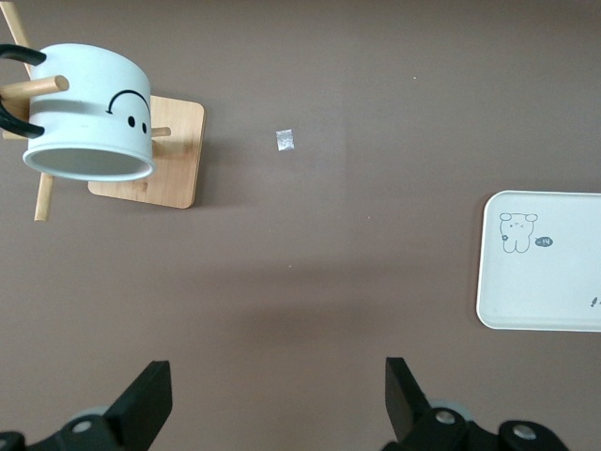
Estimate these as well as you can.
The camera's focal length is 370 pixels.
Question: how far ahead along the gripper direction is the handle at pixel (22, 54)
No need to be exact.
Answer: Approx. 0.11 metres.

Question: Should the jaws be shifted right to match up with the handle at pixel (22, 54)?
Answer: Nope.

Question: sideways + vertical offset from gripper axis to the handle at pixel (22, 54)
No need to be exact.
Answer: 0.19 metres to the left, 0.18 metres up.

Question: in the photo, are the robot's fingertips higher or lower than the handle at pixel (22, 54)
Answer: Lower.

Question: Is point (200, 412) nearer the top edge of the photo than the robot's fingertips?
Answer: Nope.

